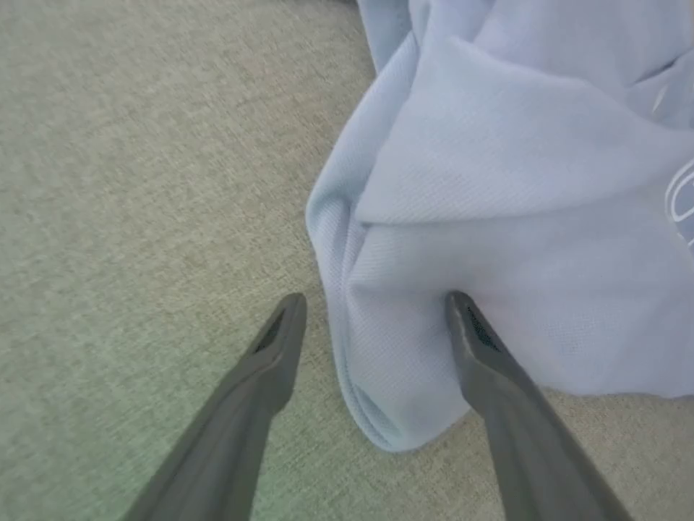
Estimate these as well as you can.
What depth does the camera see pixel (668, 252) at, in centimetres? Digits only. 10.1
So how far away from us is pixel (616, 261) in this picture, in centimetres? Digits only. 9.9
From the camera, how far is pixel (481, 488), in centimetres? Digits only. 11.0
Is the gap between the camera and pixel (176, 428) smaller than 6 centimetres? Nope.
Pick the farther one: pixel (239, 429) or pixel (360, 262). pixel (360, 262)
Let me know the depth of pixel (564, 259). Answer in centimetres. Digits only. 9.7
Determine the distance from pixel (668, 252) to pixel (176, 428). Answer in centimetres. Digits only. 15.8
